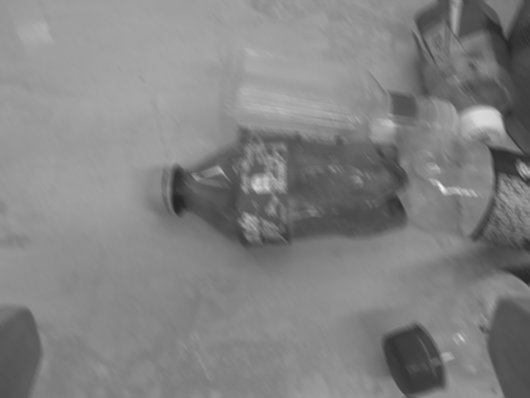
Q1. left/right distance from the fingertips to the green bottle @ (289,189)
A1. right 1.8 centimeters

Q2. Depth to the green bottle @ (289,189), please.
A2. 27.0 centimeters

